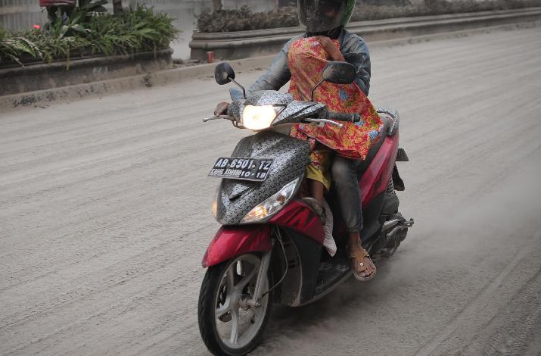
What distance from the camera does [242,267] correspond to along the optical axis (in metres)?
4.10

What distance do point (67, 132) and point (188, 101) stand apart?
2928 millimetres

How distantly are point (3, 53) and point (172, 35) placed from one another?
3.90 m

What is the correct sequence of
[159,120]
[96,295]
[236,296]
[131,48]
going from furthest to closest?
1. [131,48]
2. [159,120]
3. [96,295]
4. [236,296]

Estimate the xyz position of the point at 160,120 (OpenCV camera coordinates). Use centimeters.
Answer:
(-147, -77, 1036)

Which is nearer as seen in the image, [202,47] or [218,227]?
[218,227]

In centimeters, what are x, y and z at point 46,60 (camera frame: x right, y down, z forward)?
(-355, -185, 1223)

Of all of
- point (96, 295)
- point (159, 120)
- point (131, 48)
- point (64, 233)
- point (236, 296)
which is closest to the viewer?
point (236, 296)

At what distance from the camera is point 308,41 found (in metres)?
4.37

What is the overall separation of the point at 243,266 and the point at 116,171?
3.91 meters

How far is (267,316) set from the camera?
13.6 ft

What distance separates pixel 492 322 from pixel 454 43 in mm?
18026

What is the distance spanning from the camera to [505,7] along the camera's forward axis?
3045 centimetres

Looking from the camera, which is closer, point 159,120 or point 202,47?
point 159,120

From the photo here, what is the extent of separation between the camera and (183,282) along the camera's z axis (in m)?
5.00

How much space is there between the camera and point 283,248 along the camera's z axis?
406 centimetres

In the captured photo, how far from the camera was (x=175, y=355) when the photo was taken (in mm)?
4038

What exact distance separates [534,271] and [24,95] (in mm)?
8602

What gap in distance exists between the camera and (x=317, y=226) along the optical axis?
4126mm

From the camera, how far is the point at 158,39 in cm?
1428

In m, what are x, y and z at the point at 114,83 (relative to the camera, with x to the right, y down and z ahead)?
(-2.65, -1.60, 13.13)

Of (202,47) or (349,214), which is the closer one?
(349,214)

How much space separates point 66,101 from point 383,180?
8294 millimetres
